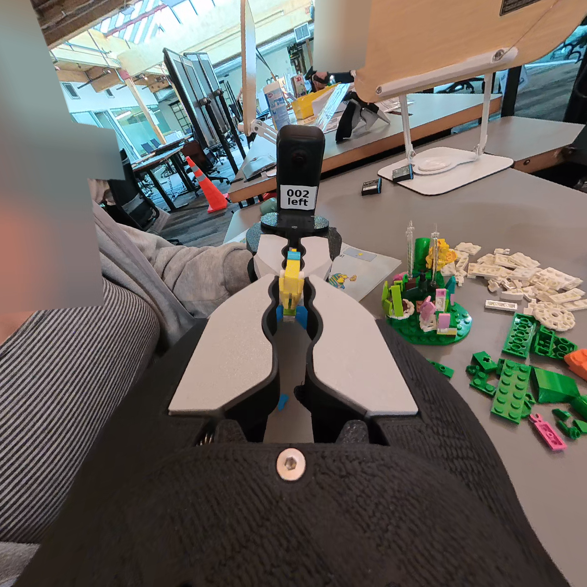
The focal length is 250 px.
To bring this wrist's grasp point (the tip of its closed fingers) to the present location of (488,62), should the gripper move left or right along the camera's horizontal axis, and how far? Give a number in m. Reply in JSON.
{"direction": "right", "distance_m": 0.279}

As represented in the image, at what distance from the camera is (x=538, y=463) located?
0.522 ft

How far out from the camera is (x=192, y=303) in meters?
0.377

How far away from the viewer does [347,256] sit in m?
0.391

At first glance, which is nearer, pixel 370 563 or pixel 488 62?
pixel 370 563

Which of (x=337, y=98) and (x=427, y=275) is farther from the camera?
(x=337, y=98)

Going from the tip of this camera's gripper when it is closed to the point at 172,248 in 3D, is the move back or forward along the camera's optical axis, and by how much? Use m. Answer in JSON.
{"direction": "forward", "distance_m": 0.264}

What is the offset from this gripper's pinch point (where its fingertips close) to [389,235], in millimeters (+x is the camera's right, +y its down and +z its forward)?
(157, -86, 255)

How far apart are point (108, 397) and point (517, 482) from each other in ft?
1.101

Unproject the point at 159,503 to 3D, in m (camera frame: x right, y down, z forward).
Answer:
(-0.024, 0.038, 0.045)

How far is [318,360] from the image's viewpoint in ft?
0.255

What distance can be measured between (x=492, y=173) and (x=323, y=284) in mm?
508

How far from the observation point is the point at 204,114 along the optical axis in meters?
1.048

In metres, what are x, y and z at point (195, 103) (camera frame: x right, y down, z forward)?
(-0.392, -0.763, 0.989)

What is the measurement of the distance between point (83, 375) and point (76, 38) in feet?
24.776

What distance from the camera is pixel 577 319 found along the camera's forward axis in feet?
0.708

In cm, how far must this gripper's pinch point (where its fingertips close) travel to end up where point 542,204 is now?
41.2

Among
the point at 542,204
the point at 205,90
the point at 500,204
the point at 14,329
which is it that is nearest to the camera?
the point at 14,329

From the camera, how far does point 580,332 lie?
20.8cm

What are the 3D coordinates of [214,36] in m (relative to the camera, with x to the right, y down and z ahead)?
(-1.530, -4.968, 4.767)

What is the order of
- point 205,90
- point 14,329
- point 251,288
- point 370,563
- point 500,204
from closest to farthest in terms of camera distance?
point 370,563, point 251,288, point 14,329, point 500,204, point 205,90

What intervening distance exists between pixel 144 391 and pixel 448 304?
26.0cm

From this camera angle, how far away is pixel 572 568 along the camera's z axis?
0.417 feet

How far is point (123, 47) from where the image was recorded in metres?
4.919

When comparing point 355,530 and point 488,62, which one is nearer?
point 355,530

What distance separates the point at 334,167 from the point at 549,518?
0.730m

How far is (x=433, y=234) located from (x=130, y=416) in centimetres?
26.3
